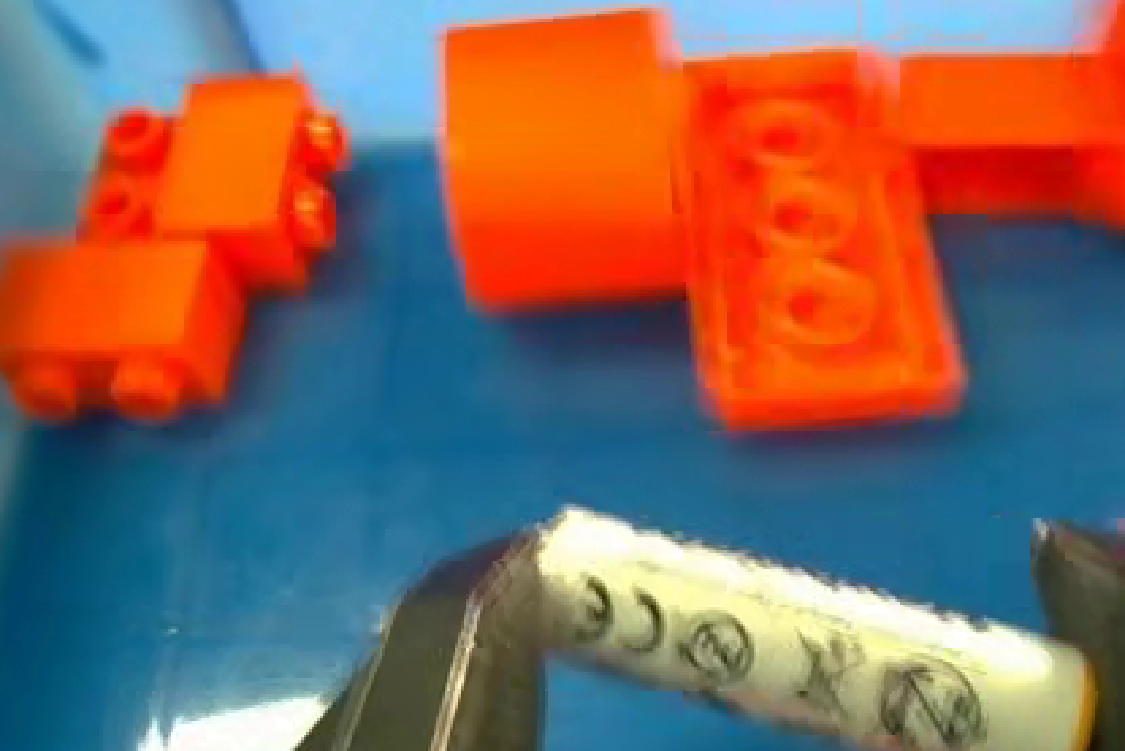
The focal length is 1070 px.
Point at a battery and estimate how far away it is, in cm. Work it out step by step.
Pixel: (979, 703)
Edges: (541, 562), (1088, 739)
Span in pixels = √((1088 − 541)² + (739 − 562)²) = 575 px
Actual span ≈ 4.9 cm
Depth = focal length × actual span / span in pixels = 1070 × 4.9 / 575 = 9.1 cm
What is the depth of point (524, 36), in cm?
15.7
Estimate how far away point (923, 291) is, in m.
0.15
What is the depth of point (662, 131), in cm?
14.8
